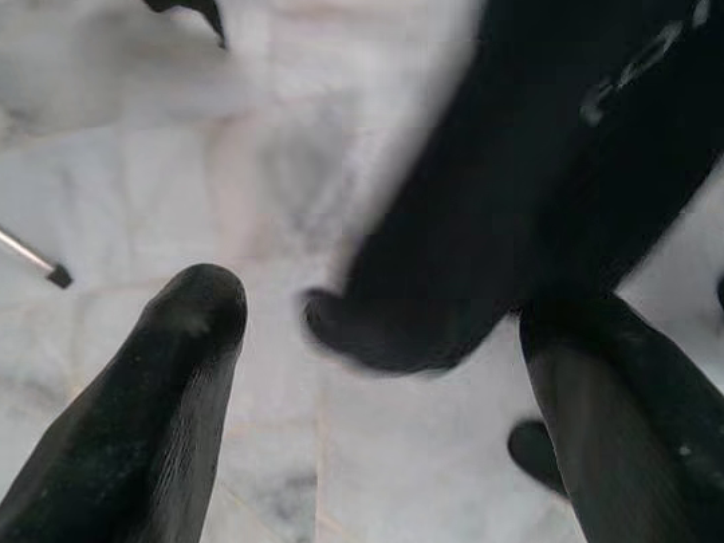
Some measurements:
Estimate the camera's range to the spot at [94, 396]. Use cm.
6.1 cm

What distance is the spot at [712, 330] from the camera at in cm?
62.2 cm

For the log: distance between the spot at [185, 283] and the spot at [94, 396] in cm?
2.9 cm

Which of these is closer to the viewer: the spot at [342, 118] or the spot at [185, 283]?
the spot at [185, 283]

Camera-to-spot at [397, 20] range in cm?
81.9 cm

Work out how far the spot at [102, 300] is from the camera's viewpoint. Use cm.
80.3 cm

